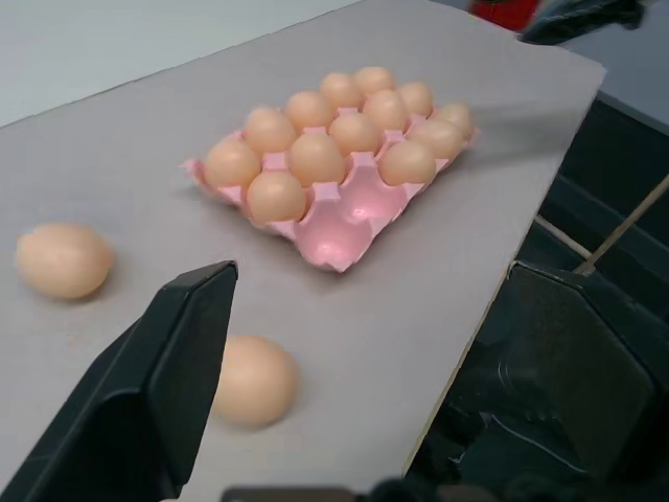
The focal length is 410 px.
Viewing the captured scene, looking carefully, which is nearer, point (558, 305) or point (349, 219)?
point (558, 305)

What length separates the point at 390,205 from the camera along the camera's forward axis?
11.59 inches

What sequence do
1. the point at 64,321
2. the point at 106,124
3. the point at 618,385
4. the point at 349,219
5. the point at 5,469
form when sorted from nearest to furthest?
the point at 618,385 → the point at 5,469 → the point at 64,321 → the point at 349,219 → the point at 106,124

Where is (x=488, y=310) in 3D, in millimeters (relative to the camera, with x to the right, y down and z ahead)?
(102, 38, 274)

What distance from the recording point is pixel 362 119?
31.1 cm

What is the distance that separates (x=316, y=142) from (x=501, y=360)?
1.197 ft

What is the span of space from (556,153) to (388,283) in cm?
27.3

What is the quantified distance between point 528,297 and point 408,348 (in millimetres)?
157

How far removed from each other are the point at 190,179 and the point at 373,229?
147 millimetres

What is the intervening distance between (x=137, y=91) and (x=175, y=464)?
1.269ft

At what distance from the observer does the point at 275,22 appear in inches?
20.97

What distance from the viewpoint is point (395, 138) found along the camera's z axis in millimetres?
326

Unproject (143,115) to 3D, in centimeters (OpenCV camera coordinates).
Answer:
(-16.4, -11.8, 35.0)

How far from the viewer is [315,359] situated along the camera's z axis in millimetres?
228

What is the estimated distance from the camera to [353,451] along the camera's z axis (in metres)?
0.200

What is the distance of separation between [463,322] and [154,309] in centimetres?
22.3

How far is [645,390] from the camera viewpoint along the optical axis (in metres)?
0.060

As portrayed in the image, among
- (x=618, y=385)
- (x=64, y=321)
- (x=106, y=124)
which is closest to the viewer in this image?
(x=618, y=385)

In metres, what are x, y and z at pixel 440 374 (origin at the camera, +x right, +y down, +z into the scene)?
(0.060, 0.070, 0.236)

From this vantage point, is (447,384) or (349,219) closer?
(447,384)

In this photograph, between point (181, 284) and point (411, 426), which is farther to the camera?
point (411, 426)

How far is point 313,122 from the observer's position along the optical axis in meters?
0.320

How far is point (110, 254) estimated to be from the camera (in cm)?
23.4
